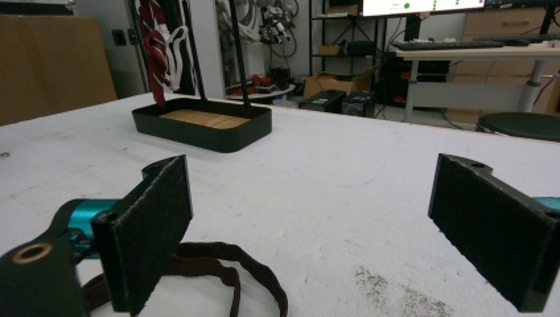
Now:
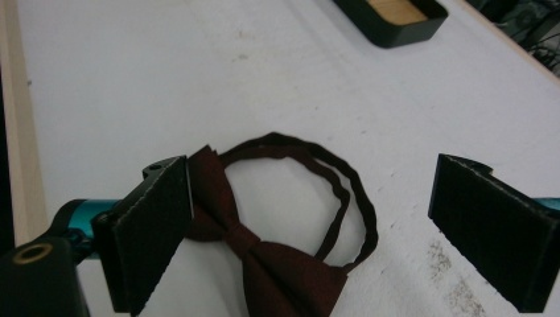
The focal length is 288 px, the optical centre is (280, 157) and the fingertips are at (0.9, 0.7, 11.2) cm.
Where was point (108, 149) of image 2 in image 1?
out of view
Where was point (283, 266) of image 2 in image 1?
out of view
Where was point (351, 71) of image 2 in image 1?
[210, 177]
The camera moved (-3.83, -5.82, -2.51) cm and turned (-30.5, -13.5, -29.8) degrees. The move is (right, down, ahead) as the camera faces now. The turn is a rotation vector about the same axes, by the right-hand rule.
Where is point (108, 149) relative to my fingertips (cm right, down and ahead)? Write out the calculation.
Match in image 1: out of view, so can't triangulate
Estimated depth ≈ 19.3 cm
Right of the camera = (x − centre x) × depth / focal length = (108 − 280) × 19.3 / 288 = -11.5 cm
Down from the camera = (y − centre y) × depth / focal length = (149 − 157) × 19.3 / 288 = -0.5 cm
Offset = (right, down, depth) − fingertips = (-11.5, -0.5, 19.3) − (0.9, 0.7, 11.2) = (-12.4, -1.2, 8.1) cm
Is that point where the fingertips would close? no
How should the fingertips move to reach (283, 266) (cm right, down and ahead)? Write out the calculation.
Match in image 1: out of view, so can't triangulate
Estimated depth ≈ 15.5 cm
Right of the camera = (x − centre x) × depth / focal length = (283 − 280) × 15.5 / 288 = 0.2 cm
Down from the camera = (y − centre y) × depth / focal length = (266 − 157) × 15.5 / 288 = 5.9 cm
Offset = (right, down, depth) − fingertips = (0.2, 5.9, 15.5) − (0.9, 0.7, 11.2) = (-0.7, 5.2, 4.3) cm
Is that point where the fingertips would close? no
